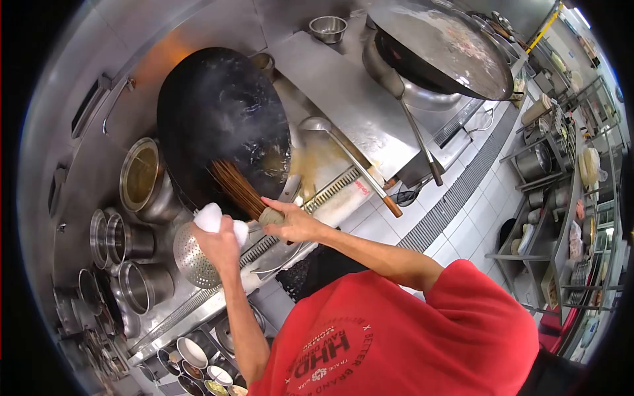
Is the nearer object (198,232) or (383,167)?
(198,232)

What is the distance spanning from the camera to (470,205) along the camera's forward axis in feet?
4.710

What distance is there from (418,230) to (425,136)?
0.930m

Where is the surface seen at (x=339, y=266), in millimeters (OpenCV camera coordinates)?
(41, 228, 612)

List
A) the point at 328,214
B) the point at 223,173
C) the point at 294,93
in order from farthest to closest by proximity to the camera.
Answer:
the point at 294,93 > the point at 328,214 > the point at 223,173

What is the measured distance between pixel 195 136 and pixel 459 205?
1.789 metres

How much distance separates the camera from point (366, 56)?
2.564ft

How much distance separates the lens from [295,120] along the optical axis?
2.353ft

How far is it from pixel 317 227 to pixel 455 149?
2.244 feet

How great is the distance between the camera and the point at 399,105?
0.748m

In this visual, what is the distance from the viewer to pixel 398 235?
1410 mm

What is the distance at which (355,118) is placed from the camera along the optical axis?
733 millimetres

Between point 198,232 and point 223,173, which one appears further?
point 223,173

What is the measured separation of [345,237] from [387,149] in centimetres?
45.6

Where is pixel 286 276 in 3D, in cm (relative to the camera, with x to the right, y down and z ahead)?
(-28.4, 58.1, 132.4)

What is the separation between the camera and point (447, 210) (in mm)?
1443

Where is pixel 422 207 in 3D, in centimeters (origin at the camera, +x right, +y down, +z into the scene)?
(72.8, 10.4, 142.0)

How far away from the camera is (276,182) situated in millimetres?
605

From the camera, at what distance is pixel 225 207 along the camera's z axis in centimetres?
44.3

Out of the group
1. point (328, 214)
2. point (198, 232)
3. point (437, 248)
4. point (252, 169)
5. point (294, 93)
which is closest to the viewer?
point (198, 232)

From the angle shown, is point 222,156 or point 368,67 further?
point 368,67

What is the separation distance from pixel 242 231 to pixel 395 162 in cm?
56.0

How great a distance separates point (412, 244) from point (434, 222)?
249mm
